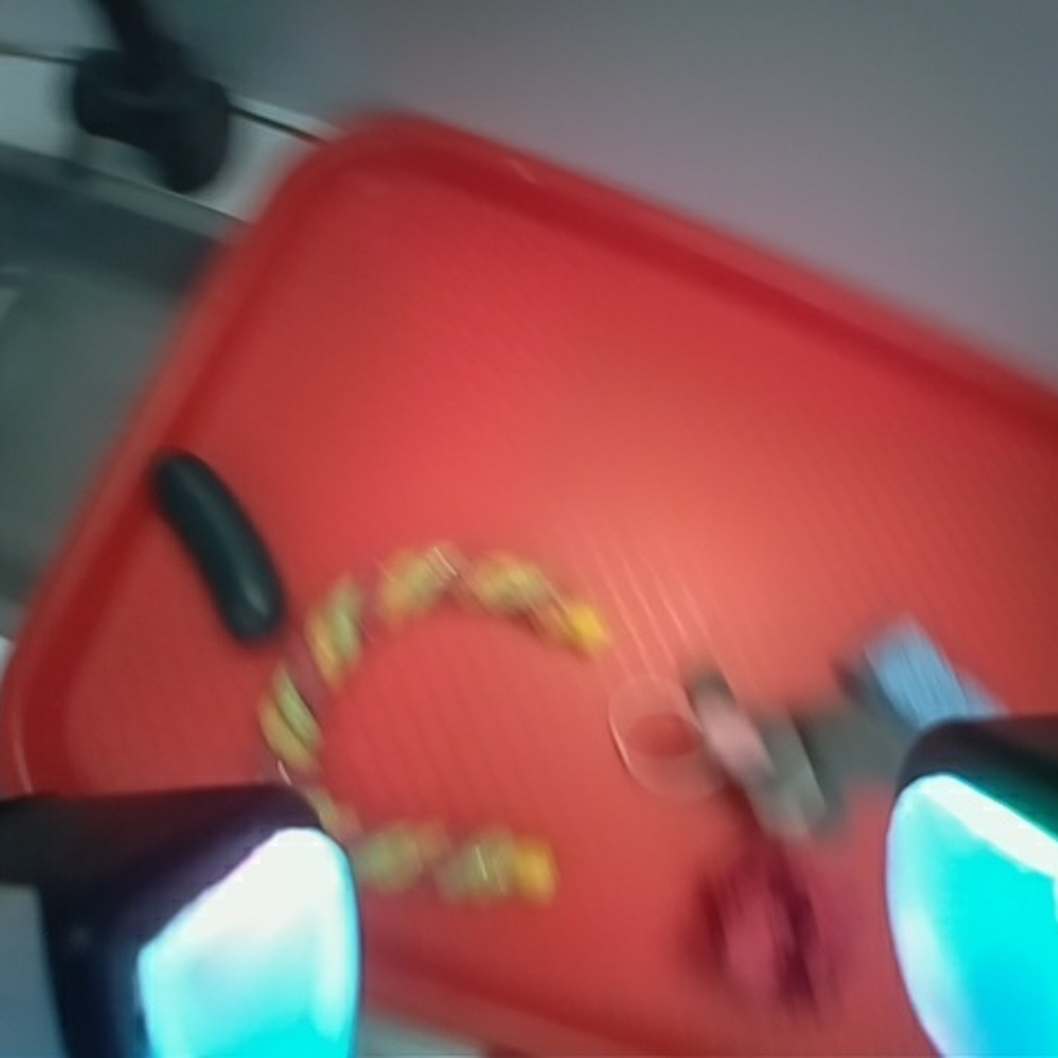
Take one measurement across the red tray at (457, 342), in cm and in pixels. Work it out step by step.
Actual size ≈ 30.1 cm
Edges: (399, 1010), (804, 274)
Size in pixels = √((804 − 399)² + (1010 − 274)²) = 840 px
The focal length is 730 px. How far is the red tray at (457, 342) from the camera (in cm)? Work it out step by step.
Distance from the camera = focal length × actual size ÷ size in pixels = 730 × 30.1 ÷ 840 = 26.2 cm
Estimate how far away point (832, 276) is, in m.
0.300
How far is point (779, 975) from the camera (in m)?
0.221
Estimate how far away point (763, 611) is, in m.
0.271
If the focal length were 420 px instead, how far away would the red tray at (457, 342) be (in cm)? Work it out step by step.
Distance from the camera = focal length × actual size ÷ size in pixels = 420 × 30.1 ÷ 840 = 15.1 cm
